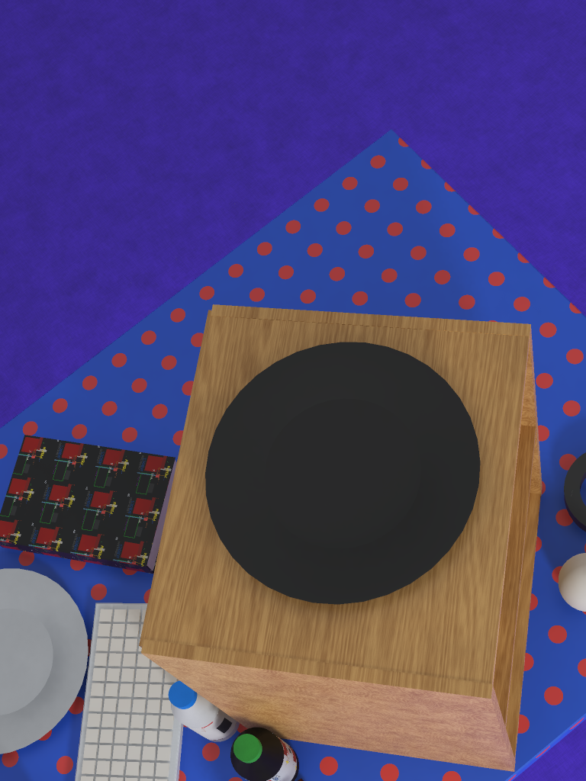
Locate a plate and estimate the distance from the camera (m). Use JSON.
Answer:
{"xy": [342, 473], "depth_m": 1.209}

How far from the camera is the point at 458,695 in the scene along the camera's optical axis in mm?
1116

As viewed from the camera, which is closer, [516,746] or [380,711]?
[380,711]

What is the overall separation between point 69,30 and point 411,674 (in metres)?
2.52

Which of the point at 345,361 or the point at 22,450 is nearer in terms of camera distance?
the point at 345,361

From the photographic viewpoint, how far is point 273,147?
3.01 meters

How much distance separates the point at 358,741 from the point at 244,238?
161.5 centimetres

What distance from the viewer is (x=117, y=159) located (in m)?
3.09

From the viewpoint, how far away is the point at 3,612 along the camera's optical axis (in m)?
1.73

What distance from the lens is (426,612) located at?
3.764 ft

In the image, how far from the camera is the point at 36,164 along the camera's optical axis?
10.258ft

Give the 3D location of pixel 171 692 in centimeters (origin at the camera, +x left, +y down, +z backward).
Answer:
(13.7, 34.0, -147.4)

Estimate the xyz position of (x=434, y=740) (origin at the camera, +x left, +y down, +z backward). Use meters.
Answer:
(-0.152, 0.375, -1.401)

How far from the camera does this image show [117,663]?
65.43 inches

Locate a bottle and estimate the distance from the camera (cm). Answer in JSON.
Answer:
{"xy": [263, 756], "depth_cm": 146.5}

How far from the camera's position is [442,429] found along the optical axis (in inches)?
47.22

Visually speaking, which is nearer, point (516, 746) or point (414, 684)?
point (414, 684)

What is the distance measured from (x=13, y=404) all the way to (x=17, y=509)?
1.16 meters

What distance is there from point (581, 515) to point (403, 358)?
493 mm
